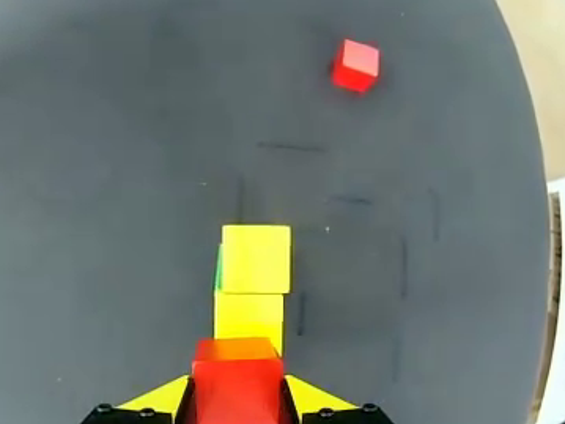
Can you tell how far the held red cube at pixel <238, 386> is from the camera? Reply in plain English. It's about 96 mm away.
From the viewpoint of this shot, is point <504, 241> under 200 mm away? Yes or no? No.
What's the range from the camera to point <424, 311>? Reply in plain English. Approximately 246 mm.
How far is point <115, 55> from where the picture was taken? Reply in plain English. Looks like 241 mm.
